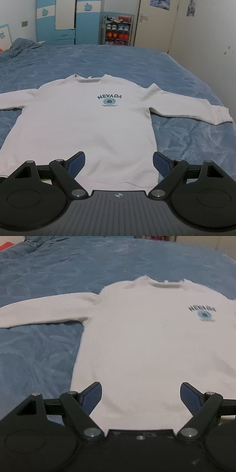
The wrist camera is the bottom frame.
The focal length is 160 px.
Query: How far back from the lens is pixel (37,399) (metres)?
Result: Roughly 0.088 m.
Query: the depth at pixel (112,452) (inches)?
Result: That's 2.0 in.
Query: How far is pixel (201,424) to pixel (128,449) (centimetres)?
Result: The distance is about 3.5 cm.
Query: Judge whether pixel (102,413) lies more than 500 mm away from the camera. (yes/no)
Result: No.
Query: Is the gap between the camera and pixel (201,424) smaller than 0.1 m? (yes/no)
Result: Yes.
